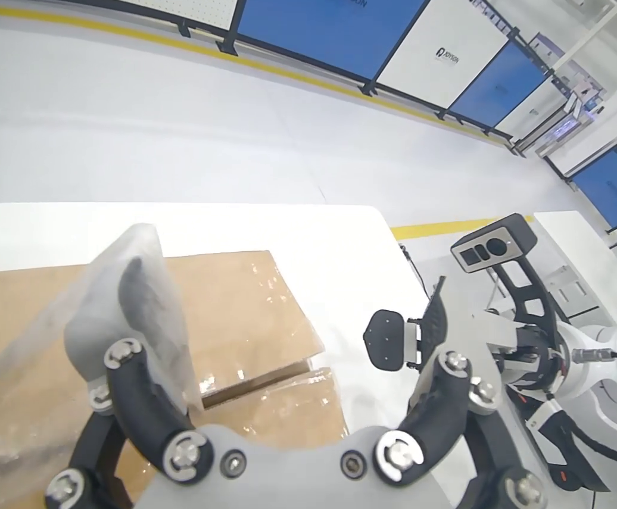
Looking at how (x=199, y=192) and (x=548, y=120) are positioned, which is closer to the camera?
(x=199, y=192)

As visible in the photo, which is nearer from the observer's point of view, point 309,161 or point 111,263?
point 111,263

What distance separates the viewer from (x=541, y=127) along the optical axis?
14.104ft

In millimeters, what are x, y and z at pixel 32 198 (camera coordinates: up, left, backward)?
(197, 961, -908)

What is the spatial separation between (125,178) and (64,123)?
369 mm

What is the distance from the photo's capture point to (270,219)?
0.528 metres

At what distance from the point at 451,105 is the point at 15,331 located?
4340 mm

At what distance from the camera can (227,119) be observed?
165.7 centimetres

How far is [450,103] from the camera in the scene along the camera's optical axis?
3.536 metres

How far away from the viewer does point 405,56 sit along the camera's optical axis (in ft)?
8.930

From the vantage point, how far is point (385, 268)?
620mm

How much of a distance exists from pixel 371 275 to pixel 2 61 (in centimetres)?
184.0

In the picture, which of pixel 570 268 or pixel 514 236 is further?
pixel 570 268

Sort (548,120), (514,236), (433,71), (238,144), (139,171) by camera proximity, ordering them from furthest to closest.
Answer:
(548,120), (433,71), (238,144), (139,171), (514,236)

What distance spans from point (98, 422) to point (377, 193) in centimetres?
208.3

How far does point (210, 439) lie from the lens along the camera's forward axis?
2.38 inches

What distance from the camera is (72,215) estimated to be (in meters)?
0.364

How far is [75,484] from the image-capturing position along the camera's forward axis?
0.186 ft

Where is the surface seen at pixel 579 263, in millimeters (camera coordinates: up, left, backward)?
(-37, -1132, -1172)

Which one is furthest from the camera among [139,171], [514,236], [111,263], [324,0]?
[324,0]

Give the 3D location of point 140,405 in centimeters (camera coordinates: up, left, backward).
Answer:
(-3.6, 4.0, -6.3)

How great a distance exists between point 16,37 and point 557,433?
3.244m

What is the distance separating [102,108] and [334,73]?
205.9 centimetres
